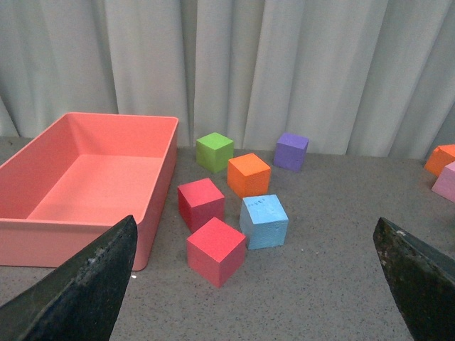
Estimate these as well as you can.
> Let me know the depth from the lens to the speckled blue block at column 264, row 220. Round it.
About 42 centimeters
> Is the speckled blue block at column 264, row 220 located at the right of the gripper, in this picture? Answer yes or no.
Yes
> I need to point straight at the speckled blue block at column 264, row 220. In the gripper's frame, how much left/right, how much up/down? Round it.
5 centimeters right, then 20 centimeters down
